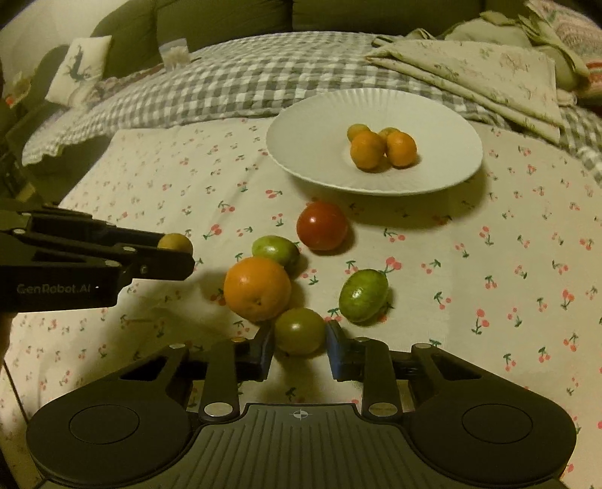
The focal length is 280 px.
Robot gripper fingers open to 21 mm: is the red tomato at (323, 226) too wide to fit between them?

yes

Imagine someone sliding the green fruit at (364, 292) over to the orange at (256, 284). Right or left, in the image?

left

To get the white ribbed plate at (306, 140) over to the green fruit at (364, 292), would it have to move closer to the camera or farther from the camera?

closer

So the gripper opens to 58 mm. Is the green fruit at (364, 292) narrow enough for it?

yes

